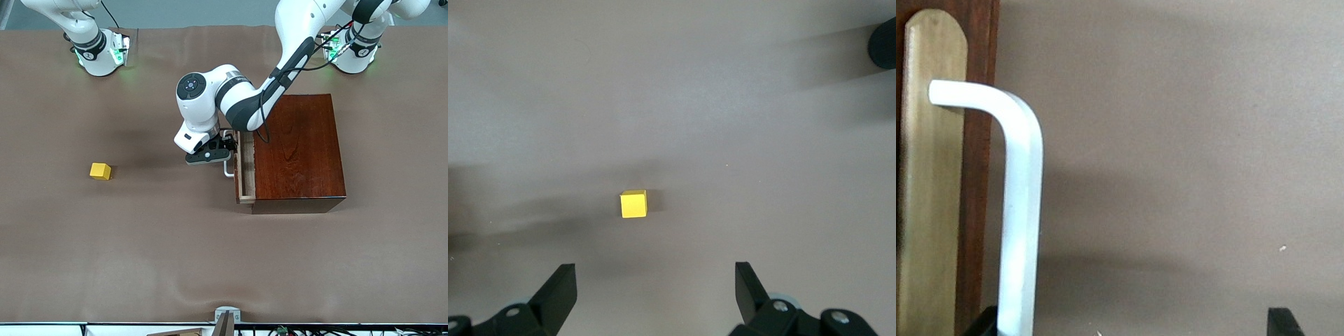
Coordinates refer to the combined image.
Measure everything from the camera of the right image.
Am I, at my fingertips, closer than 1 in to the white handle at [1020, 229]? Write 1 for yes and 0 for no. 0
